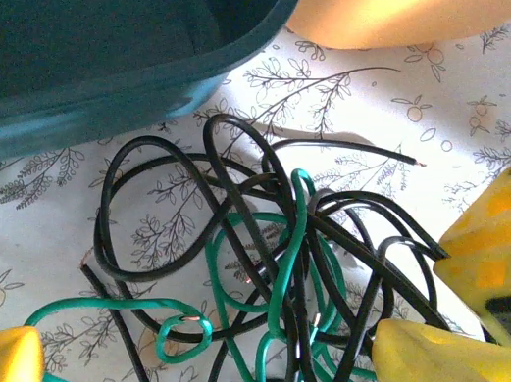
<question>Q: how far are the fingertips from the teal bin at 11,61? In cm, please. Return JSON.</question>
<answer>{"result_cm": 13.9}</answer>
